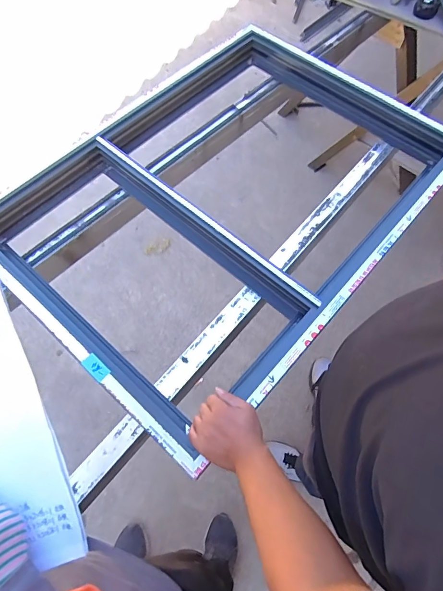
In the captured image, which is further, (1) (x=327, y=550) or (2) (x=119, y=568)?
(2) (x=119, y=568)

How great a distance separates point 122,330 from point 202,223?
0.883 m

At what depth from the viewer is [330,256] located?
168.3cm

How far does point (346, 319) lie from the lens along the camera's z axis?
5.153ft

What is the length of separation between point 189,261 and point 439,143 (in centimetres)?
104.8

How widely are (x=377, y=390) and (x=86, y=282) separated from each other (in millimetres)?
1576

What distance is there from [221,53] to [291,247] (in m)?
0.578

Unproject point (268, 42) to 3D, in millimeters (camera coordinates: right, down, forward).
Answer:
(131, -700, 1050)

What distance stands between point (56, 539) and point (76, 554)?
22 mm

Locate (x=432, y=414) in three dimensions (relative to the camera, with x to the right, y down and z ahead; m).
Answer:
(0.128, 0.072, 0.225)

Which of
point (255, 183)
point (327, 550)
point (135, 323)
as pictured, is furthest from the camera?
point (255, 183)

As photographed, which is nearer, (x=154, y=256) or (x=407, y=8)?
(x=407, y=8)

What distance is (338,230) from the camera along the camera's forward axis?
1.719 m

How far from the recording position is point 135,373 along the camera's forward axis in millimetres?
726

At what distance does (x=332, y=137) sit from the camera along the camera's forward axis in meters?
1.760

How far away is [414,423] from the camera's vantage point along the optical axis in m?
0.232

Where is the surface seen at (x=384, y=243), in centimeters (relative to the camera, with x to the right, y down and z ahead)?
(33.6, -10.7, 77.1)

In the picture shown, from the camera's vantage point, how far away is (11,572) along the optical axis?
0.297 m

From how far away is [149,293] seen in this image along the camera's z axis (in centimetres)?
161.9

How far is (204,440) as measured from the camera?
0.585m

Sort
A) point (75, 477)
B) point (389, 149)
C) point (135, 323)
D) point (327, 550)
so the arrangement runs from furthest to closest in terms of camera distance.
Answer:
point (135, 323) > point (389, 149) > point (75, 477) > point (327, 550)

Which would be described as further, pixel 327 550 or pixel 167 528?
pixel 167 528

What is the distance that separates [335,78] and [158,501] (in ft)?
4.609
